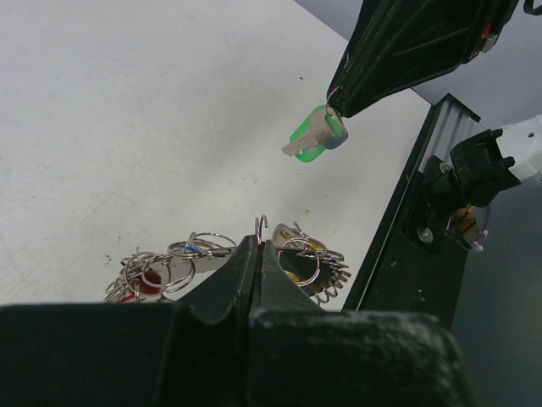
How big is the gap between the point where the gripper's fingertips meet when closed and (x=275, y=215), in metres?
0.31

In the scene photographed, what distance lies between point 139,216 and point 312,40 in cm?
49.2

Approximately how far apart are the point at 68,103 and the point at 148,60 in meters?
0.14

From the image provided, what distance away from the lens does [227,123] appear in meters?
0.50

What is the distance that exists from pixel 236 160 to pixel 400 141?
1.083ft

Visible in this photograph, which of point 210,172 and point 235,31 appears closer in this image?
point 210,172

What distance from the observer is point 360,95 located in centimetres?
18.2

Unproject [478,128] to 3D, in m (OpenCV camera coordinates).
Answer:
(0.464, -0.174, 0.729)

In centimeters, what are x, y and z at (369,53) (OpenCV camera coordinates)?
(5.3, -8.0, 17.3)

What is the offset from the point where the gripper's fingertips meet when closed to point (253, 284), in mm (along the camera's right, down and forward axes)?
(1, 4, -56)

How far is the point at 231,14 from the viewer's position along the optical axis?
604 millimetres

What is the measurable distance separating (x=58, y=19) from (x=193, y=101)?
22.1 cm

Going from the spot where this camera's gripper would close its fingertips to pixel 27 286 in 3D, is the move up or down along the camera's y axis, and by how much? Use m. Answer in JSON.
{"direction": "down", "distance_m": 0.061}

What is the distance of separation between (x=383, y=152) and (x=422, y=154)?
3.81 inches

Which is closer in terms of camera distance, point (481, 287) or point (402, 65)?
point (402, 65)

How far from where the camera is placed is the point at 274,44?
61.0cm

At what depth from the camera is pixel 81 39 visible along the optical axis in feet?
1.55

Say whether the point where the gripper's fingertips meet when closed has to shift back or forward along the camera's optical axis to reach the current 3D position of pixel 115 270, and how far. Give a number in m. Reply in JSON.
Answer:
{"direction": "forward", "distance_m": 0.212}

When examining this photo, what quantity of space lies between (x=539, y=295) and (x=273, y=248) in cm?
66.0

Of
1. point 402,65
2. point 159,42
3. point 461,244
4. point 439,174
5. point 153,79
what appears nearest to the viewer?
point 402,65

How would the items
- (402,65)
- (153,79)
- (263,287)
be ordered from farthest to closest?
(153,79) > (402,65) > (263,287)

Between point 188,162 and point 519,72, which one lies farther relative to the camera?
point 519,72

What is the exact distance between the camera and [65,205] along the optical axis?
0.37 metres

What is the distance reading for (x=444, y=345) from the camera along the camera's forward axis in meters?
0.03

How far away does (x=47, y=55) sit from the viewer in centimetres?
44.2

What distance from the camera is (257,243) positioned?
0.449 feet

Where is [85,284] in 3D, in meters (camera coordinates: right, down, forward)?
(-0.192, 0.081, 0.345)
